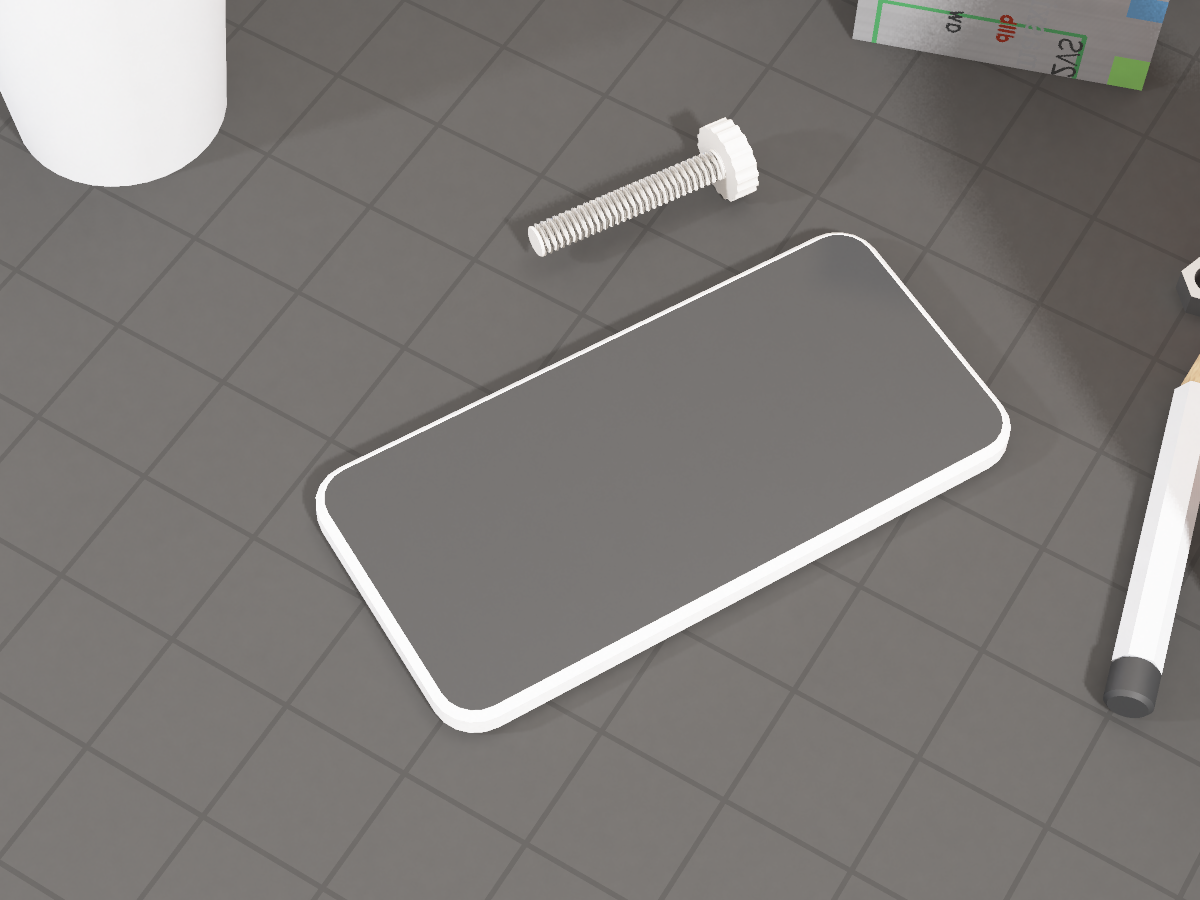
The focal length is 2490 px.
Measured from the camera, the bolt located at 711,166 is 59.1 cm away.
In camera coordinates, the phone located at 656,478 has a depth of 55.0 cm.
The point at 838,196 lies at roughly 60.3 cm from the camera.
Looking through the camera, the point at 162,250 is about 59.1 cm away.
The point at 505,110 lies at roughly 61.6 cm from the camera.
